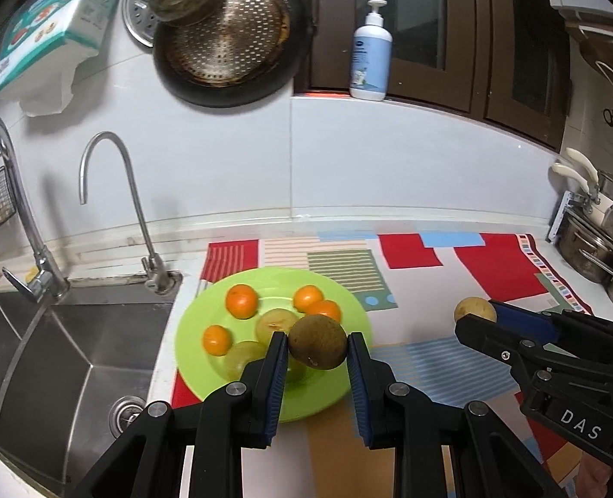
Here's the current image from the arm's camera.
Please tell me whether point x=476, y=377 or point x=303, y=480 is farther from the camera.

point x=476, y=377

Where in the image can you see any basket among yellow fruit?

not in this picture

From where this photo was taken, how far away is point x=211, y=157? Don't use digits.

thirty-nine centimetres

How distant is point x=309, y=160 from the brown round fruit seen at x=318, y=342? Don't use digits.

thirty-five centimetres

